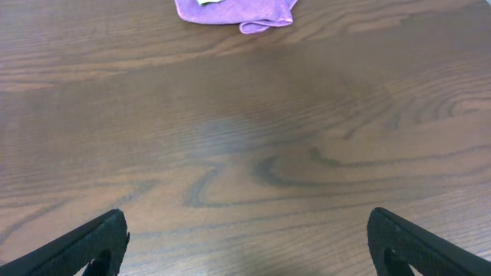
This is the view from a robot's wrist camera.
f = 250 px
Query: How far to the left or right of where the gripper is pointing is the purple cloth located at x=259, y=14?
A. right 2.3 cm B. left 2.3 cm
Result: A
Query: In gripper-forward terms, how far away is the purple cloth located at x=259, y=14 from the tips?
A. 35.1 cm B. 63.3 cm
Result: A
